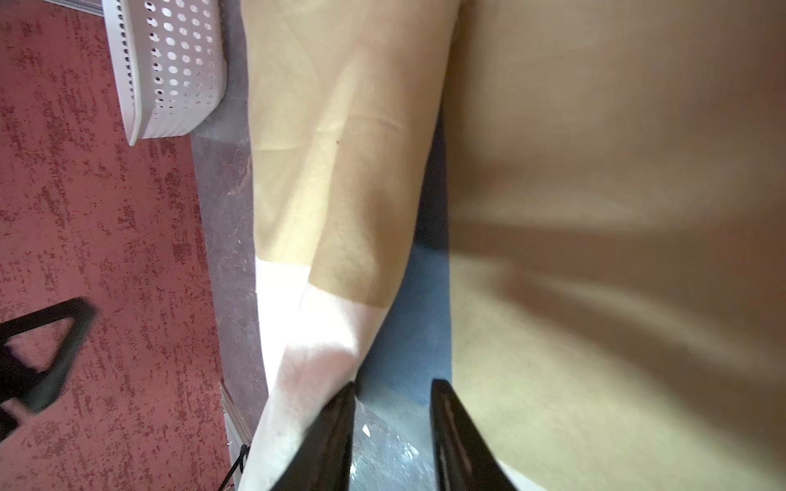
depth from camera for the white perforated basket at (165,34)
In cm, please.
27.7
how do i move the hand so it points straight at the white perforated basket, left/right and up/down
In cm, please. Use signs: + is left and down.
22.7, -13.9
